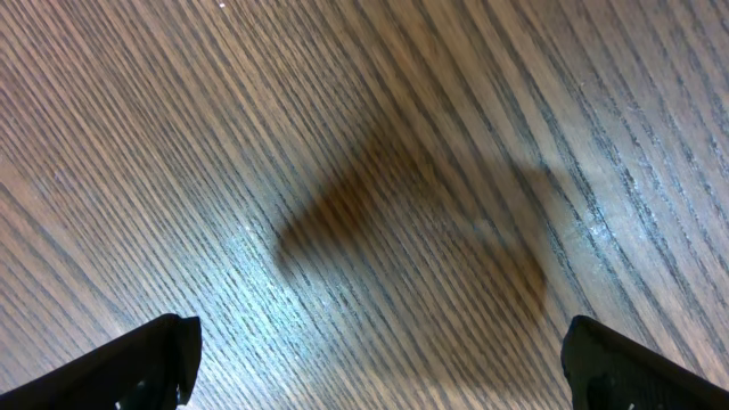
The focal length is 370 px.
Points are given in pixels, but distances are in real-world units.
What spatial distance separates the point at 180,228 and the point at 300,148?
0.168 feet

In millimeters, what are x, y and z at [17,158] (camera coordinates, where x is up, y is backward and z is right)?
(17, -129, -123)

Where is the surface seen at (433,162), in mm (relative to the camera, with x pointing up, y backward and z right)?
(13, -106, 19)

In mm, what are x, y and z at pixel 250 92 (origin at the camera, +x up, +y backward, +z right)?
(34, -110, -35)

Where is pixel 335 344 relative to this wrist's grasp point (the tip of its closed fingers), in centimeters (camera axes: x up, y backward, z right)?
(-1.3, -3.0, -0.9)

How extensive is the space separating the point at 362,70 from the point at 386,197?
0.121 feet

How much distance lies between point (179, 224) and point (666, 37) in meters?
0.149

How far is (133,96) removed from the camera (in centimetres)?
11.7

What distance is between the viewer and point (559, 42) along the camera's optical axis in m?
0.094

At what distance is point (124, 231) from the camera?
5.07 inches

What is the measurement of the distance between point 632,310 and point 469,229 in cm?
5.3

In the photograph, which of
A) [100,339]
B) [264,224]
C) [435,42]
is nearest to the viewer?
[435,42]

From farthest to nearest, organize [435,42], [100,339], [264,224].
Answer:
[100,339] → [264,224] → [435,42]

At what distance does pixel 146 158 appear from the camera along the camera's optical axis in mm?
121

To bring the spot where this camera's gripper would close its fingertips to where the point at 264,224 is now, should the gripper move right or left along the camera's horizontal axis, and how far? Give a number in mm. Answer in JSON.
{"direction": "left", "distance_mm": 32}

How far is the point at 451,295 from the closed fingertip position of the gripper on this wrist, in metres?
0.034

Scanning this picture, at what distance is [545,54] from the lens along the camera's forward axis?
0.095 metres

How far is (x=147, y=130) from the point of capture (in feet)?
0.389

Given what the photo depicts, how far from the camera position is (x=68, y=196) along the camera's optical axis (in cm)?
13.0

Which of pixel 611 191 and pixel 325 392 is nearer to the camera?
pixel 611 191

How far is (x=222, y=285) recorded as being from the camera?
127mm

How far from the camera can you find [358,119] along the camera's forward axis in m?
0.107

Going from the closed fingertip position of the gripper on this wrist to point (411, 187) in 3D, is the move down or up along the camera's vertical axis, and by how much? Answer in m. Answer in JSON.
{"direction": "up", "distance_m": 0.039}

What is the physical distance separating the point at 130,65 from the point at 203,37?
0.027 metres

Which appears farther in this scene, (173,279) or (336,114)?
(173,279)

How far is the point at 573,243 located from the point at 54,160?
17.1 cm
